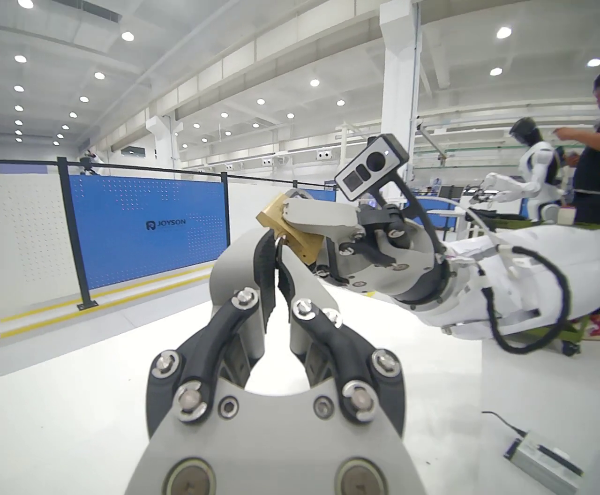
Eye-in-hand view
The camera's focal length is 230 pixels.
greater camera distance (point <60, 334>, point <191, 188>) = Point <191, 188>
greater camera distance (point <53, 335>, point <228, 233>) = Point <228, 233>
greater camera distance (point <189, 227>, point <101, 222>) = Point <189, 227>
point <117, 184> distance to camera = 179 cm
